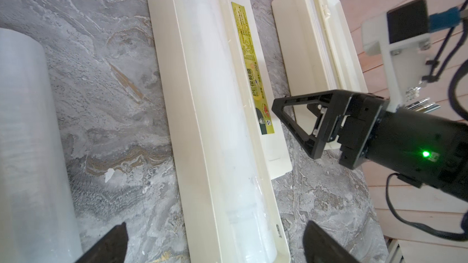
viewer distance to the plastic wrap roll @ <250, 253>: 17 cm
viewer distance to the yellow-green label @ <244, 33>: 29 cm
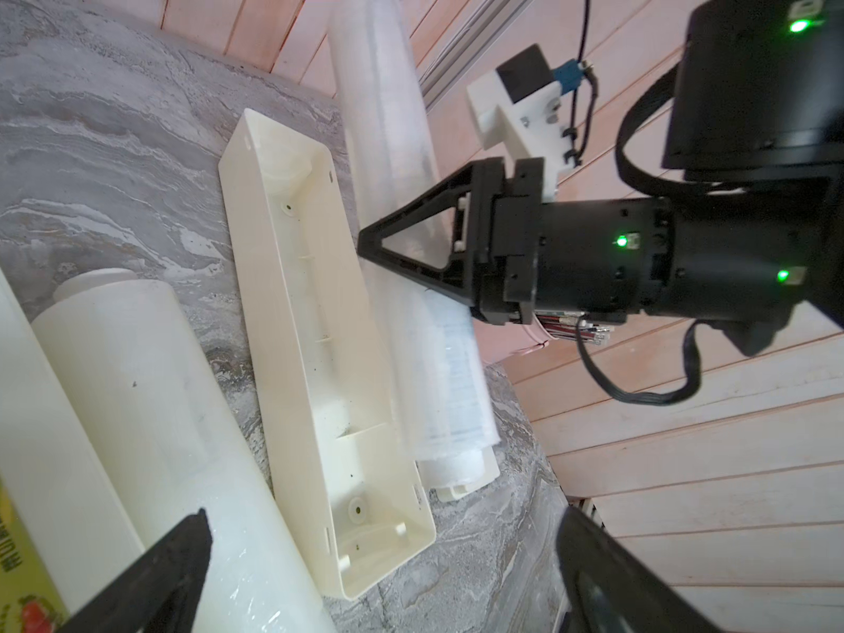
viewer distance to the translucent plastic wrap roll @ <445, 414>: 19 cm
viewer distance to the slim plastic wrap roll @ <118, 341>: 16 cm
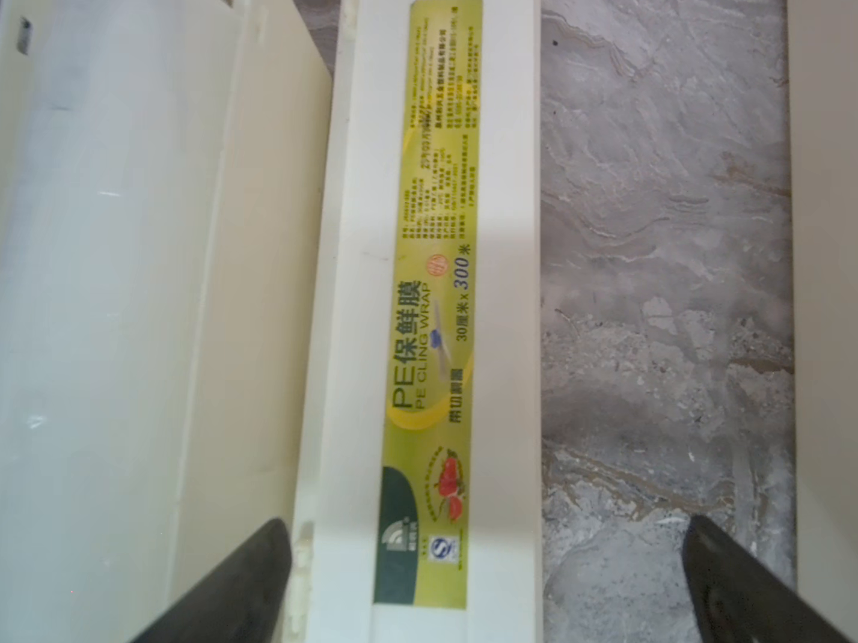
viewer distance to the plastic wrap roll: 11 cm
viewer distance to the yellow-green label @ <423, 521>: 13 cm
